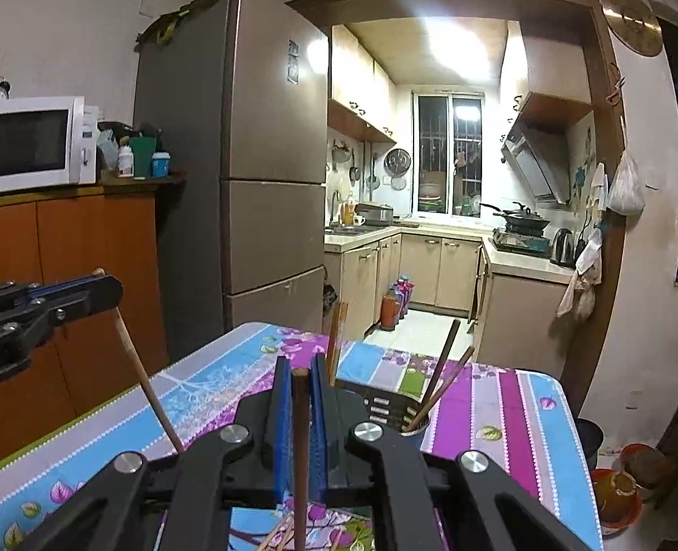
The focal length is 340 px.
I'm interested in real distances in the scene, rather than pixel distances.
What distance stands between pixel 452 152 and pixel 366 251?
1.922m

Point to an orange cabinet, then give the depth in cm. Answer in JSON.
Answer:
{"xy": [77, 242], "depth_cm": 71.3}

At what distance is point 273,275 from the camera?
1150mm

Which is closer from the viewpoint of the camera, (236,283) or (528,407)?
(528,407)

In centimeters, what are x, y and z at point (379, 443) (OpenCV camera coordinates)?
(1.1, 4.0, 7.5)

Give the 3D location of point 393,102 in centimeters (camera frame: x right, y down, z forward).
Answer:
(59.8, -176.9, 315.8)

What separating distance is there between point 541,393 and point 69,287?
724 millimetres

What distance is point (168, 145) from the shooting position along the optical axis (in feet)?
3.362

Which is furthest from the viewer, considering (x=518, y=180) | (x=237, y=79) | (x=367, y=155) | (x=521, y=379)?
(x=367, y=155)

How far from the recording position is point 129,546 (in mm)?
41

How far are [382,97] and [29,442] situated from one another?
131.94 inches

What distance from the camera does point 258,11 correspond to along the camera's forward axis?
2.793ft

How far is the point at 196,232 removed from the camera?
1014 millimetres

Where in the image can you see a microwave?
(21, 146)

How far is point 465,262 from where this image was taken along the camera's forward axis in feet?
9.749

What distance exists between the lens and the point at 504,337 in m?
1.596

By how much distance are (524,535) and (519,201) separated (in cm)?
345.4

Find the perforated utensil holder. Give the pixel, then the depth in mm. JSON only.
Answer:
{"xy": [397, 410], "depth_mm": 347}

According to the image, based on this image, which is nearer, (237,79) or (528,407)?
(528,407)

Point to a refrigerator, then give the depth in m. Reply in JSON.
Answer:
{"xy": [239, 168], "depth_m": 0.932}

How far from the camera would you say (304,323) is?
4.542ft
